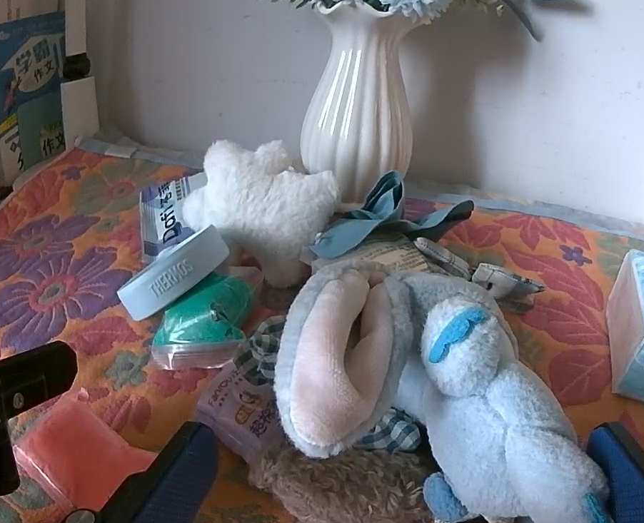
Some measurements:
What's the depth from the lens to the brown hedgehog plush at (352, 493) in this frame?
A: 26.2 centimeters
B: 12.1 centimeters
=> B: 12.1 centimeters
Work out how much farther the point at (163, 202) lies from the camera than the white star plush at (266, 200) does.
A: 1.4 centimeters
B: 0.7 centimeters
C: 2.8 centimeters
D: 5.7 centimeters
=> D: 5.7 centimeters
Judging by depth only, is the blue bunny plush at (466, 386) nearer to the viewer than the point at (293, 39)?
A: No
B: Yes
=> B: Yes
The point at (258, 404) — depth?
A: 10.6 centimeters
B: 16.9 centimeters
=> B: 16.9 centimeters
